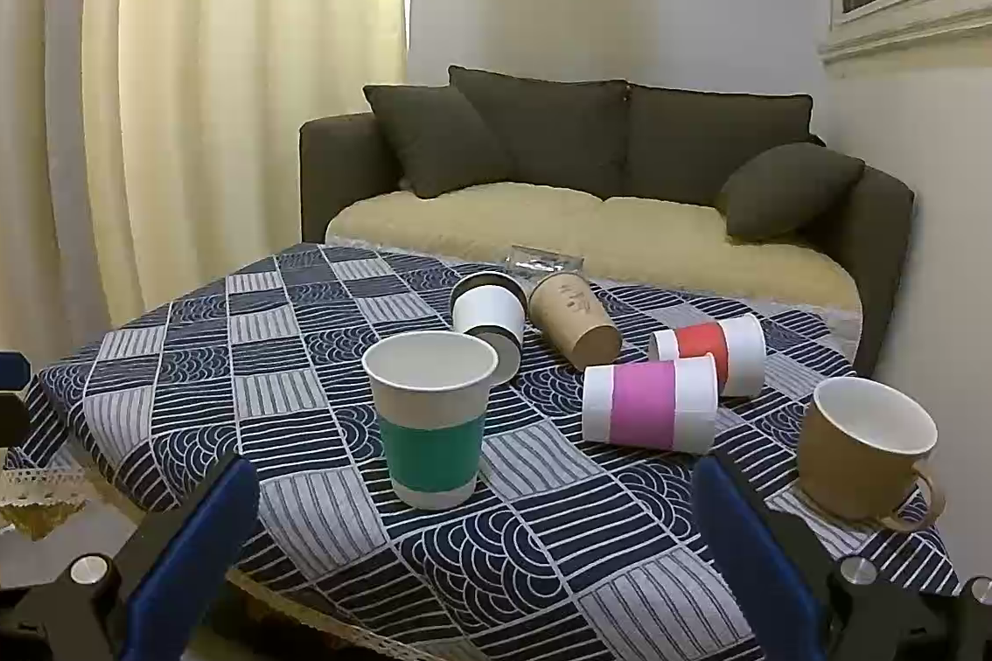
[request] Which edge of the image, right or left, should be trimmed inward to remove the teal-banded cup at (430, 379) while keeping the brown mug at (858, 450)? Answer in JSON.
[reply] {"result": "left"}
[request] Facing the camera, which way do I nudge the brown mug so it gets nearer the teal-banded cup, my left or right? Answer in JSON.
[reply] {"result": "right"}
